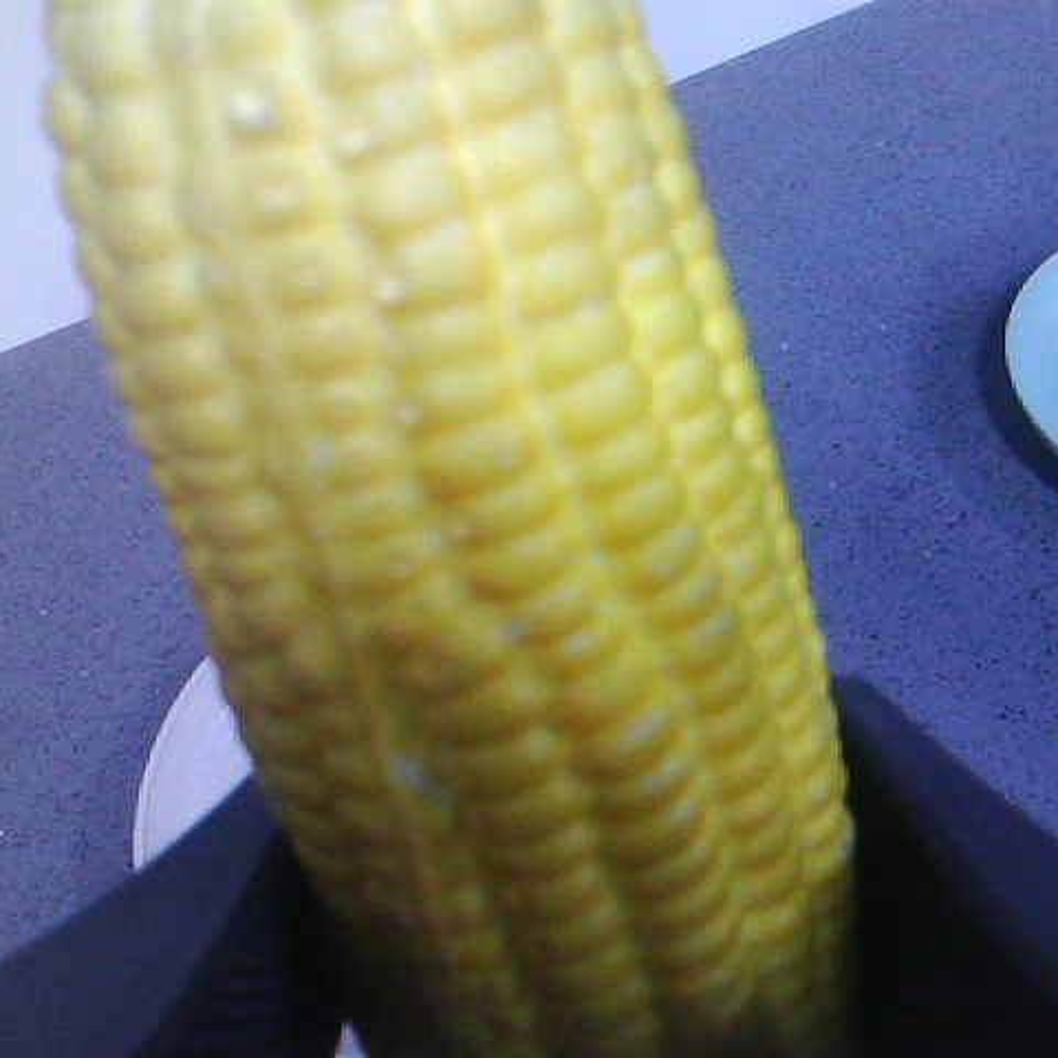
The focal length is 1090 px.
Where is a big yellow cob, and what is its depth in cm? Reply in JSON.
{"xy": [413, 309], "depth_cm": 6.9}
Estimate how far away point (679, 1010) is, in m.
0.086
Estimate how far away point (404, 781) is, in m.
0.079
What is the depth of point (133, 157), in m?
0.068
